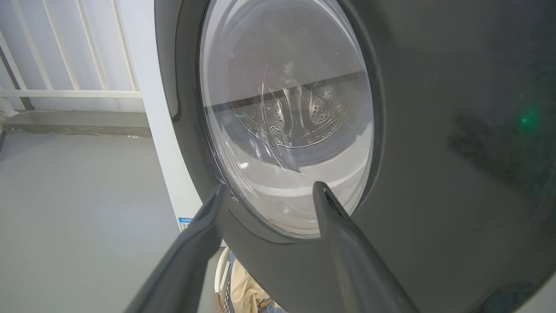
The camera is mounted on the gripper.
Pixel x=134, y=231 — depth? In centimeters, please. 63.1cm
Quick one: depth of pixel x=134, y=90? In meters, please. 1.137m
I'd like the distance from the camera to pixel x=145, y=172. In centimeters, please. 89.8cm
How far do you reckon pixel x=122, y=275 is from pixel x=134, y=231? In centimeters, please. 14.1cm
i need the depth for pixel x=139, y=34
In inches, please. 13.1in
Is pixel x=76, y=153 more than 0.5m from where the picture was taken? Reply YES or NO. YES
